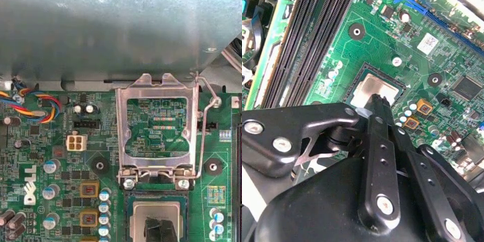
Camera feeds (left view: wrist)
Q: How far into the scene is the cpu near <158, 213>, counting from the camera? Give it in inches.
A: 6.9
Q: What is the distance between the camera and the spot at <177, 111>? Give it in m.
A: 0.186
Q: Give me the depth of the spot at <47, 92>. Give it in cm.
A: 19.3
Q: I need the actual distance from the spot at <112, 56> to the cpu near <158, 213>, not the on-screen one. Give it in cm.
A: 10.4
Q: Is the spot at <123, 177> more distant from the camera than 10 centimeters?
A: Yes
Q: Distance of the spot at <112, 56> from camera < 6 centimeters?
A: No
